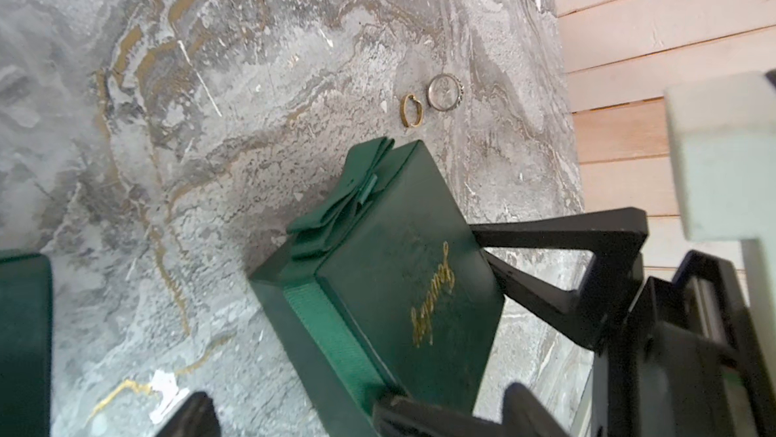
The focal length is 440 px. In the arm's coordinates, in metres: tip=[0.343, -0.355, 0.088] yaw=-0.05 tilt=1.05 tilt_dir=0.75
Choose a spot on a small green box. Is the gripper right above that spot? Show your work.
Small green box: pixel (377, 290)
Spot straight below the gripper: (187, 358)
Gap right in the image: about 0.041 m
Gap up in the image: about 0.019 m
Image right, in the arm's axes = (cos(yaw), sin(yaw)) = (cos(-0.05), sin(-0.05)) = (0.999, -0.050)
Image up, in the arm's axes = (-sin(yaw), cos(yaw)) = (0.050, 0.999)
Move = gap right * image right + gap up * image up = 0.041 * (0.999, -0.050) + 0.019 * (0.050, 0.999) = (0.042, 0.017) m
Goal = tip + move = (0.343, -0.355) + (0.042, 0.017) = (0.385, -0.338) m
Length of the move = sqrt(0.042^2 + 0.017^2) = 0.045 m
Lined up (within 0.02 m)? 0.045 >= 0.02, so no
